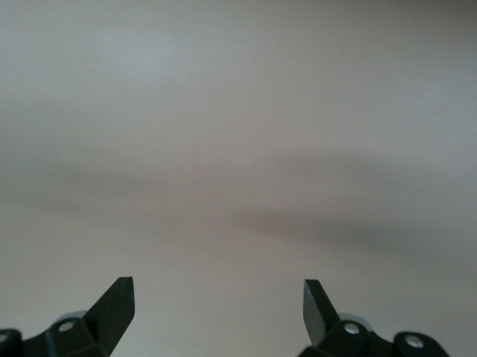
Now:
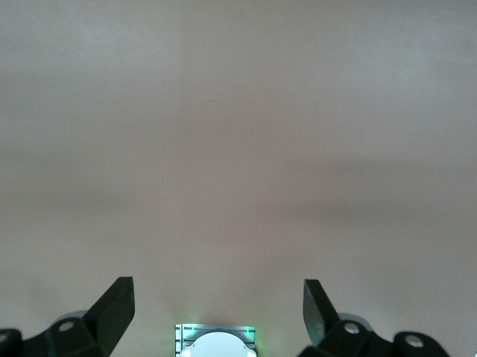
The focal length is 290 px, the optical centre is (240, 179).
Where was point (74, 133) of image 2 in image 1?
[164, 225]
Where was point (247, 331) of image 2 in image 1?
out of view
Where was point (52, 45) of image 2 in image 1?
[161, 123]
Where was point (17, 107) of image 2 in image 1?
[103, 187]
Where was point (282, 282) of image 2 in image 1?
out of view
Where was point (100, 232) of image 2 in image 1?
[171, 337]
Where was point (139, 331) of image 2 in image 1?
out of view
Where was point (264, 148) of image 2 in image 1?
[400, 276]
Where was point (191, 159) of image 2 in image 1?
[303, 275]
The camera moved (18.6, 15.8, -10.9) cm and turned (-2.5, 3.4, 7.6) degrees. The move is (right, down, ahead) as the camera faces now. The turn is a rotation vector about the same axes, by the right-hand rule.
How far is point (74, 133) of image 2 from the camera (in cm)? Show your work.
In image 1: (164, 225)
Lens distortion: small
With the camera's turn undone = (164, 225) rotated by (2.5, -3.4, -7.6) degrees = (152, 224)
Parallax in y = 224 - 133 = 91 px
Pixels from centre = 224 - 179 = 45 px
Depth = (focal length * move down - pixels from centre * move ahead) / parallax = (290 * 15.8 - 45 * (-10.9)) / 91 = (4582 - (-490.5)) / 91 = 5072.5 / 91 = 55.7 cm
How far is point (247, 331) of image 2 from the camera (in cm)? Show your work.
In image 1: out of view, so can't triangulate
Depth by eye: about 70.5 cm
